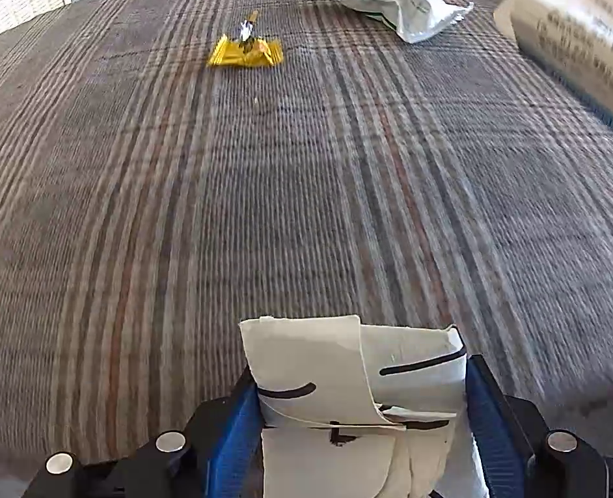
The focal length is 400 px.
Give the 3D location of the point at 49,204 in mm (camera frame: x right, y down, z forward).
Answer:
(-138, -24, 180)

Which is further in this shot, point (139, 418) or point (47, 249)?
point (47, 249)

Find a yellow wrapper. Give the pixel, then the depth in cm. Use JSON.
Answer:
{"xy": [243, 56], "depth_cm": 23.2}

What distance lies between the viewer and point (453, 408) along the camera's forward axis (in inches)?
3.70

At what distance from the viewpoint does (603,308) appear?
0.134 m

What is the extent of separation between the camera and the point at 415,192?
17.2 centimetres

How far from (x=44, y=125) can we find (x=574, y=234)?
1.064 feet

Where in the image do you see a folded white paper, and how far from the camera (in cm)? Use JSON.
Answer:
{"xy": [362, 430], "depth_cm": 9.3}

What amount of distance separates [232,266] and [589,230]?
16.4 centimetres

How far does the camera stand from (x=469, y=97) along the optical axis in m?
0.219

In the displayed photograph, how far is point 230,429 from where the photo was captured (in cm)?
8.1

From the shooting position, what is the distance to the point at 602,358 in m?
0.122

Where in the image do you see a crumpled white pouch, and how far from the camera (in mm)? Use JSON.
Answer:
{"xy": [401, 4], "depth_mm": 256}

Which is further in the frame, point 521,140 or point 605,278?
point 521,140

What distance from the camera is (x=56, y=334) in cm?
13.8

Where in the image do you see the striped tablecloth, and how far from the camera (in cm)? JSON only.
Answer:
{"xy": [173, 202], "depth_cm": 17.4}

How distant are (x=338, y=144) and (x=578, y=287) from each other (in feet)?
0.429

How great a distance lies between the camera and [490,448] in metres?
0.077

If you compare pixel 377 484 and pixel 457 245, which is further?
pixel 457 245

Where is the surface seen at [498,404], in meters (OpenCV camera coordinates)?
(0.043, 0.036, 0.079)

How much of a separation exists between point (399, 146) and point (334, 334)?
131mm
